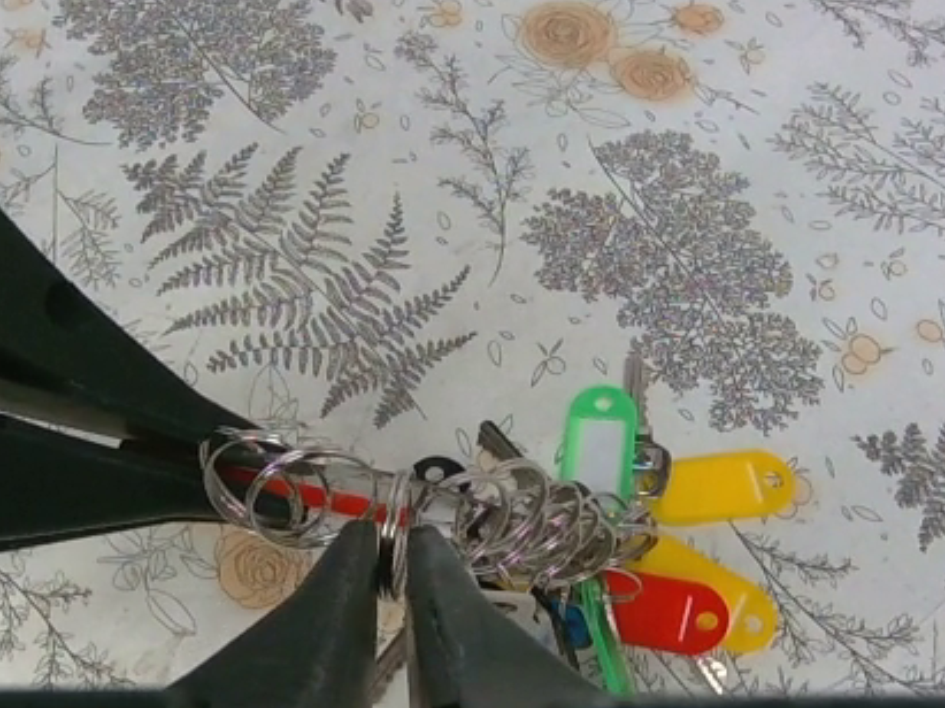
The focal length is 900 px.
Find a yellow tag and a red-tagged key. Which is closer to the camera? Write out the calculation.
Yellow tag: pixel (732, 483), depth: about 28.1 cm
Red-tagged key: pixel (665, 614), depth: about 25.0 cm
Compare the depths: 25.0 < 28.1
Answer: red-tagged key
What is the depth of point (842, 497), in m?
0.279
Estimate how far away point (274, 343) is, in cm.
31.4
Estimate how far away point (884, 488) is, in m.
0.280
